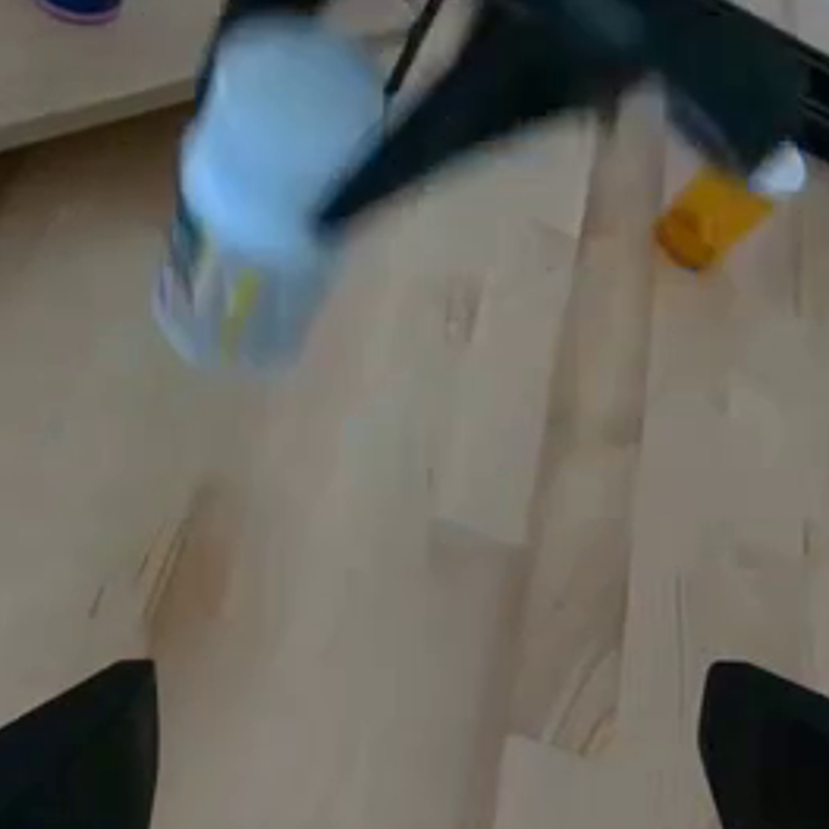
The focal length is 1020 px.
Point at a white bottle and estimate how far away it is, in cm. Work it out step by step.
Pixel: (287, 124)
Opposite edges: (182, 170), (317, 212)
Apparent size = √((317 - 182)² + (212 - 170)²) = 141 px
Physical size ≈ 3.6 cm
Distance = focal length · physical size / apparent size = 1020 · 3.6 / 141 = 26.0 cm
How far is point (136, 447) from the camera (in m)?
0.38
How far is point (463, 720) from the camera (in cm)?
38.2
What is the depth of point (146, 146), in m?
0.45
